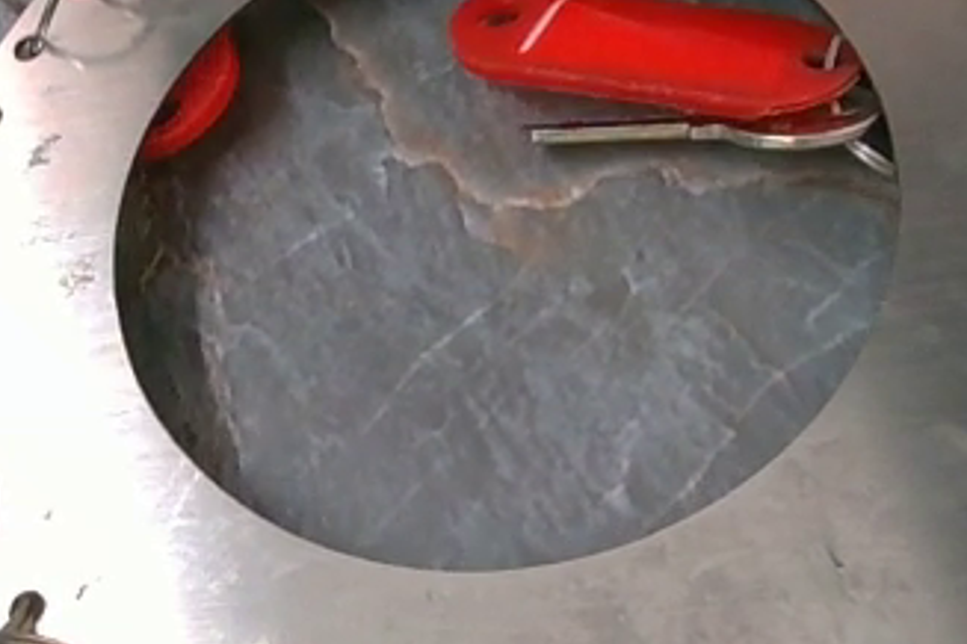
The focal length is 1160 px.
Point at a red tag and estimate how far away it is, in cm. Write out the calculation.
Position in the image: (566, 36)
Edge pixels: (454, 21), (852, 82)
Apparent span = sqrt((852 - 454)^2 + (82 - 21)^2) = 403 px
True span: about 4.9 cm
Distance from the camera = focal length * true span / apparent span = 1160 * 4.9 / 403 = 14.1 cm
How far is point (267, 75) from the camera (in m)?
0.156
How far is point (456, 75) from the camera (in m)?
0.148
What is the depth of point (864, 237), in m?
0.125
